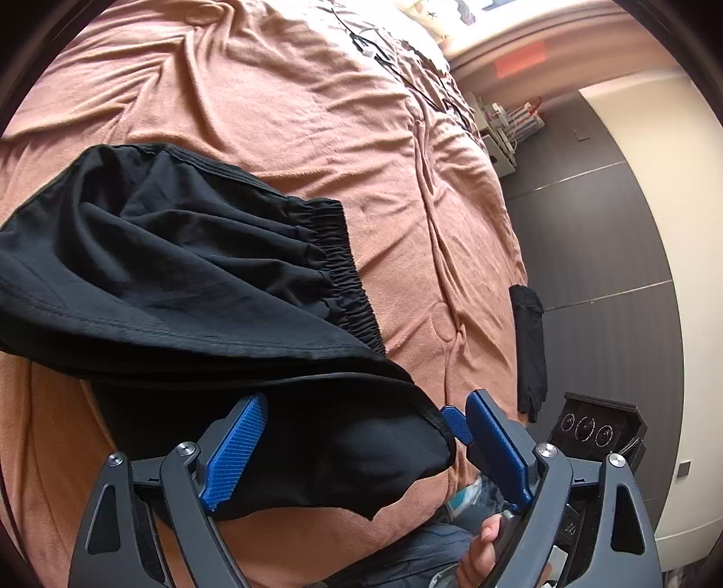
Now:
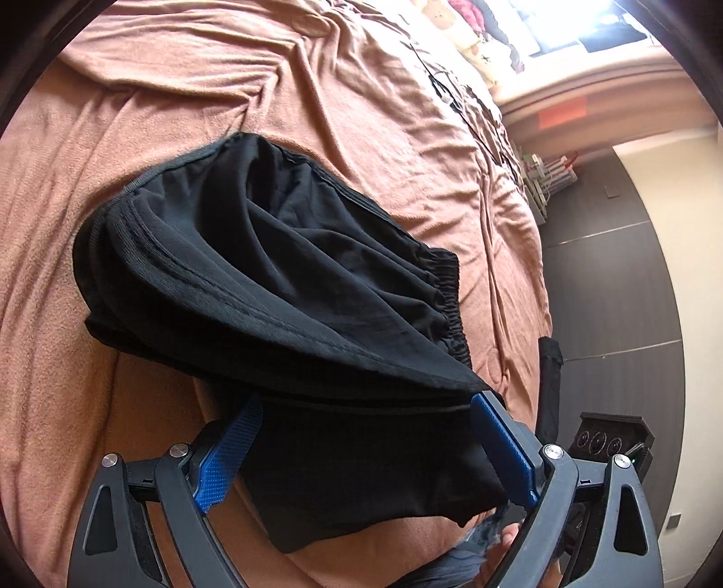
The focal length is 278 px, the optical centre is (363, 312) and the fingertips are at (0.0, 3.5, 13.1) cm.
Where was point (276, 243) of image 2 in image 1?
[111, 237]
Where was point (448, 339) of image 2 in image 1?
[333, 297]
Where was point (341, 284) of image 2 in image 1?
[168, 261]
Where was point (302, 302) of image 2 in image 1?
[137, 285]
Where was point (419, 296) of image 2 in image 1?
[279, 254]
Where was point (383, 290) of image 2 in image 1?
[227, 256]
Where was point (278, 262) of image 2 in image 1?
[114, 254]
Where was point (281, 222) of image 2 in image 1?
[118, 216]
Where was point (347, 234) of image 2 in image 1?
[192, 209]
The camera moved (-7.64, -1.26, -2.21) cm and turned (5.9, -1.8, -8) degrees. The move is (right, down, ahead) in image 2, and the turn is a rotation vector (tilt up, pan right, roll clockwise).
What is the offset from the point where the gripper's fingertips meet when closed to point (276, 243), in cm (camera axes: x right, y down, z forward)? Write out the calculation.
Match in image 1: (111, 237)
Lens distortion: too large to triangulate
Depth by eye ≈ 12.2 cm
Right of the camera ≈ -4.1 cm
Down from the camera ≈ -3.2 cm
Offset = (right, down, depth) - fingertips = (-4.1, -3.2, 12.2) - (0.0, 3.5, 13.1) = (-4.1, -6.7, -0.9) cm
Is that point where the fingertips would close? no
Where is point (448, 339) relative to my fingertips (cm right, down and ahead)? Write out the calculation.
Match in image 1: (333, 297)
Lens distortion: small
Without the rotation = (333, 297) rotated by (-5.9, 1.8, 8) degrees = (342, 322)
Shift in x = 342 - 448 = -106 px
Pixels from centre = 342 - 363 = -21 px
Depth = (focal length * move right - pixels from centre * move ahead) / shift = (278 * (-7.64) - (-21) * (-2.21)) / (-106) = (-2123.92 - 46.41) / (-106) = -2170.33 / (-106) = 20.5 cm
Right of the camera ≈ 6.5 cm
Down from the camera ≈ 2.0 cm
Offset = (right, down, depth) - fingertips = (6.5, 2.0, 20.5) - (0.0, 3.5, 13.1) = (6.5, -1.5, 7.4) cm
Is that point where the fingertips would close? no
